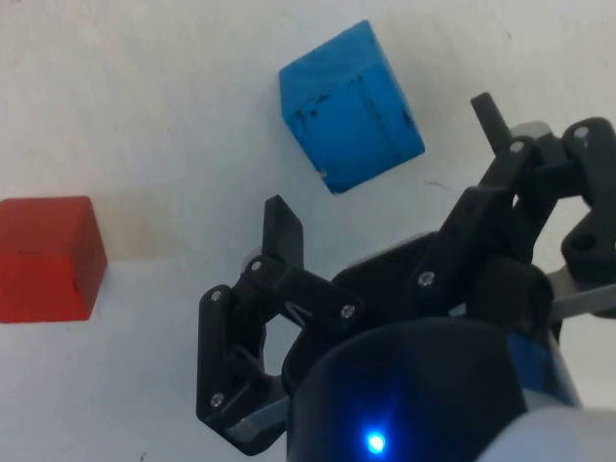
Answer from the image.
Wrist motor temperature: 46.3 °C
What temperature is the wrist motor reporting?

46.3 °C

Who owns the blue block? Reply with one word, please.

Unknown

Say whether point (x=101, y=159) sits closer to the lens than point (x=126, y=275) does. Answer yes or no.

yes

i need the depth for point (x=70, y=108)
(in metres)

0.300m

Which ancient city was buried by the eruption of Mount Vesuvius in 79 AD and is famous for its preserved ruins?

Pompeii was buried by that eruption.

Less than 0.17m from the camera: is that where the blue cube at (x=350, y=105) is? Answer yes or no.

no

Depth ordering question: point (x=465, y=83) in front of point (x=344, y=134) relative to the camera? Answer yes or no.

no

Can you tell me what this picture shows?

A black robotic gripper with a glowing blue light is above a pale surface that holds a red block and a blue block.

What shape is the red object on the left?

A cube

